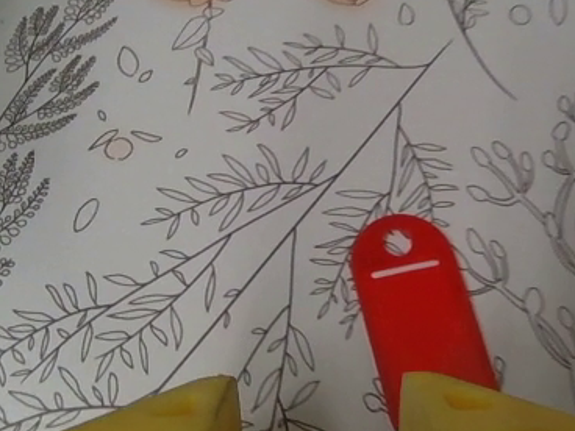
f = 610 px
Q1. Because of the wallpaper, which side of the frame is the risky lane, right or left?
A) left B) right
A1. A) left

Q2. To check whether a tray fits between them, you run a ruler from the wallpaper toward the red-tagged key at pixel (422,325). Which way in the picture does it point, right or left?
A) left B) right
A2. B) right

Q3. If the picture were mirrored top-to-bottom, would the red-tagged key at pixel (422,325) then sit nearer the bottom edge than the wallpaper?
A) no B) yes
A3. A) no

